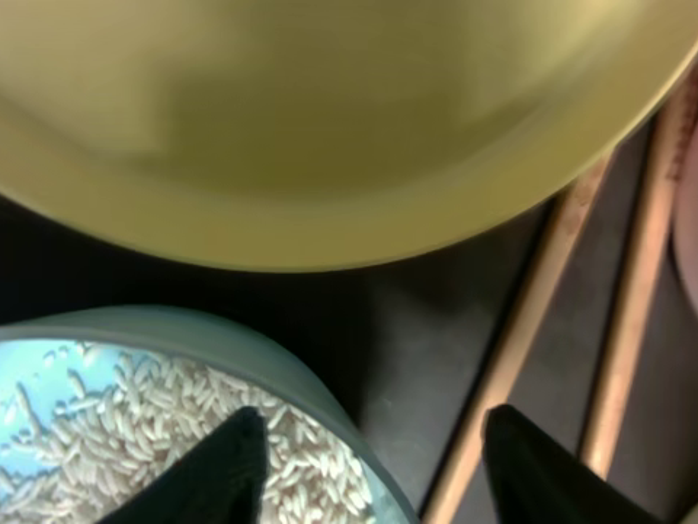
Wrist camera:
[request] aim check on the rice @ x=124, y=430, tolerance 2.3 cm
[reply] No.
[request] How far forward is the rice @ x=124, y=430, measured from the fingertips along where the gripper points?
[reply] 0.7 cm.
